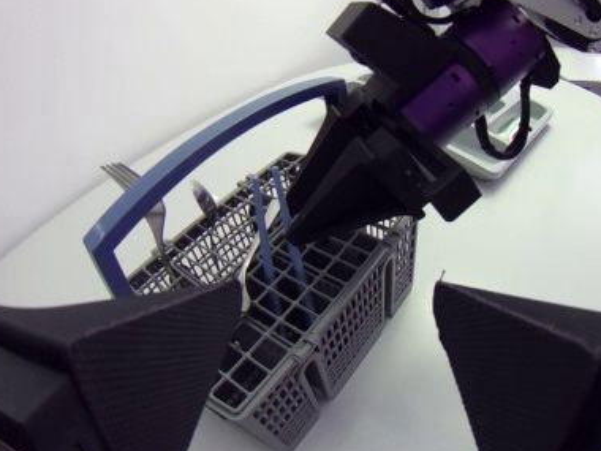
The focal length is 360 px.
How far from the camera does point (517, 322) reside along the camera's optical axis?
0.06 metres

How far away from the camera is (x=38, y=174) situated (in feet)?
1.76

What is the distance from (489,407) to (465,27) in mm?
196

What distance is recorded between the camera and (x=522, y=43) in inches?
6.28

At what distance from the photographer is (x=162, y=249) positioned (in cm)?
24.8

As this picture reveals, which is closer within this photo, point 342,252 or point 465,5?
point 465,5

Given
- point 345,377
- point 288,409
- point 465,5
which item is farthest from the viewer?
point 345,377

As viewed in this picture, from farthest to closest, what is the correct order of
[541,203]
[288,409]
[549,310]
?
[541,203] > [288,409] > [549,310]

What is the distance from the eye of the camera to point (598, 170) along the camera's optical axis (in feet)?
1.38

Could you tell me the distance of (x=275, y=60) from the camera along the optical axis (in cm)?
84.6

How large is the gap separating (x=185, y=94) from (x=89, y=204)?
12.26 inches

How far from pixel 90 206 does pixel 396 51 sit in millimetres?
595

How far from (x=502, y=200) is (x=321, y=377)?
0.34 metres

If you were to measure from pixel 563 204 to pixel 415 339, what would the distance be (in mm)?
288

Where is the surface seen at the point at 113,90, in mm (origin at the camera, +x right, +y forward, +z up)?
(-370, 591, 247)

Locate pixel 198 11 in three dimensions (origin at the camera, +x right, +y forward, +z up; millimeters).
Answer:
(-229, 640, 441)

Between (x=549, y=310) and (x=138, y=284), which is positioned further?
(x=138, y=284)

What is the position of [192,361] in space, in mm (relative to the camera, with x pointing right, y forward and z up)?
(-25, 76, -31)

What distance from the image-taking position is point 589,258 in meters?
0.32

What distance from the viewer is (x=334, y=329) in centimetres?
22.3

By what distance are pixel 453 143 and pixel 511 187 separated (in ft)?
0.43

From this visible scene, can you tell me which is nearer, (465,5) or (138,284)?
(465,5)

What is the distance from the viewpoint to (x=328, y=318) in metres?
0.21
